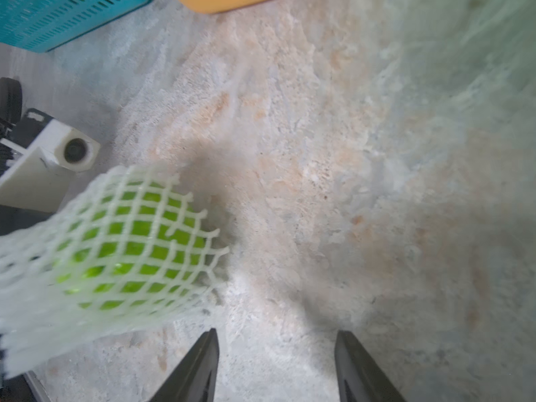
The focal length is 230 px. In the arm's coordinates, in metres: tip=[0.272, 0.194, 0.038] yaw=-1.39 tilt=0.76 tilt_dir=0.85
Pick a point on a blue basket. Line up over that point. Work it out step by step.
Blue basket: pixel (33, 24)
Going straight down, the gripper lands at: (305, 319)
Error right in the picture ≈ -0.292 m
Error up in the picture ≈ 0.254 m
Picture right, in the arm's axes = (cos(yaw), sin(yaw)) = (cos(-1.39), sin(-1.39)) = (0.180, -0.984)
Picture up, in the arm's axes = (-sin(yaw), cos(yaw)) = (0.984, 0.180)
Move = error right × picture right + error up × picture up = -0.292 × (0.180, -0.984) + 0.254 × (0.984, 0.180) = (0.197, 0.333) m
Target = tip + move = (0.272, 0.194) + (0.197, 0.333) = (0.469, 0.527) m
Distance to move = √(0.197² + 0.333²) = 0.387 m
Lined up to begin with (within 0.02 m)? 0.387 ≥ 0.02, so no
